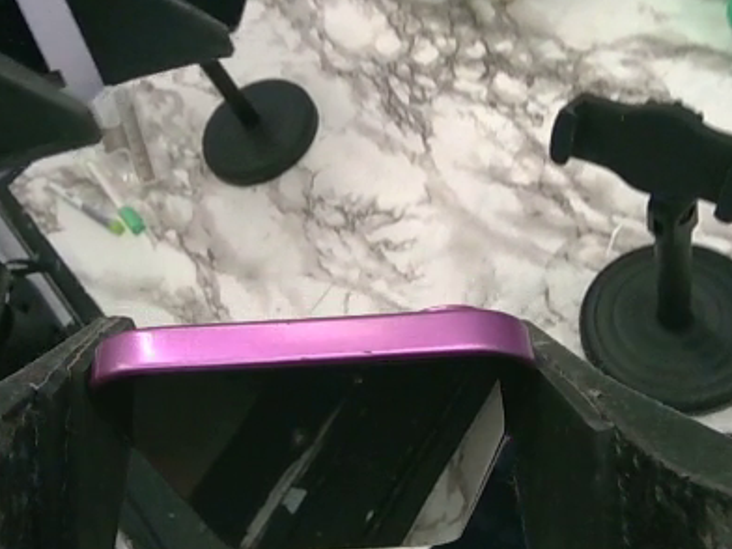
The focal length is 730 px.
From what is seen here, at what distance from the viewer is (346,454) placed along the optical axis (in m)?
0.14

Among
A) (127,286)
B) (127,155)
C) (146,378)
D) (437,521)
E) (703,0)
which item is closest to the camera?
(146,378)

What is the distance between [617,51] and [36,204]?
0.57 metres

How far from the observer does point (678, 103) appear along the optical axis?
0.931 feet

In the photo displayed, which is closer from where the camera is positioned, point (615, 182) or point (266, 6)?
point (615, 182)

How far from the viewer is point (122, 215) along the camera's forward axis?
0.68 metres

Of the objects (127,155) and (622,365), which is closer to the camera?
(622,365)

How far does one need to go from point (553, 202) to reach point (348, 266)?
0.525 feet

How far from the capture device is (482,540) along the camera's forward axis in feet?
1.43

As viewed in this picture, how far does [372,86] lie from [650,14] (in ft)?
0.77

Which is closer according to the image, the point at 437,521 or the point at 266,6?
the point at 437,521

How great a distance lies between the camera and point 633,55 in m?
0.56

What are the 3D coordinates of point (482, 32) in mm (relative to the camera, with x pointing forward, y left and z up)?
(629, -101, 210)

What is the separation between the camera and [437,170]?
0.58 m

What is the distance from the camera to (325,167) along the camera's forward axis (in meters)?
0.62

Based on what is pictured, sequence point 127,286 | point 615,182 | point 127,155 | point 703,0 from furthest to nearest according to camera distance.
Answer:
point 127,155 > point 127,286 > point 703,0 > point 615,182

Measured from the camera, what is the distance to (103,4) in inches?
12.36

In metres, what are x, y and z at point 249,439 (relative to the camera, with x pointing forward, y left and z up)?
(0.129, 0.020, -0.029)

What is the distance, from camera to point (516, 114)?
0.58 meters

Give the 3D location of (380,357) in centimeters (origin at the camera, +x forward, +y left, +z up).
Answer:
(10.9, -0.2, -1.2)

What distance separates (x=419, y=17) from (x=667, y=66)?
227mm

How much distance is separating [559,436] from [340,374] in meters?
0.03

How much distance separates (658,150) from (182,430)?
0.736 ft
